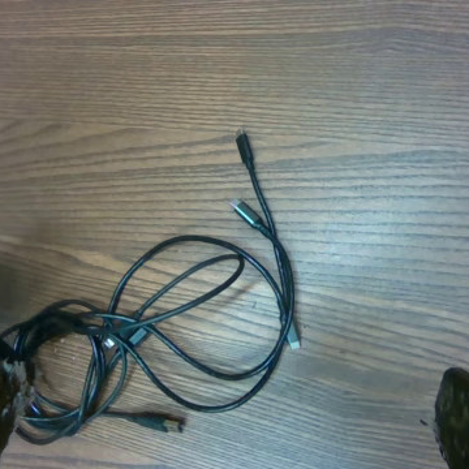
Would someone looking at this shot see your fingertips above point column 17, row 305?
Nope.
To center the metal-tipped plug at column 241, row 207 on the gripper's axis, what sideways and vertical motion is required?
0.2 inches to the right, 2.2 inches down.
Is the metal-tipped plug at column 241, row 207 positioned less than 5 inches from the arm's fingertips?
Nope.
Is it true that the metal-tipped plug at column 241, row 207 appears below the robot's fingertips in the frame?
Nope.
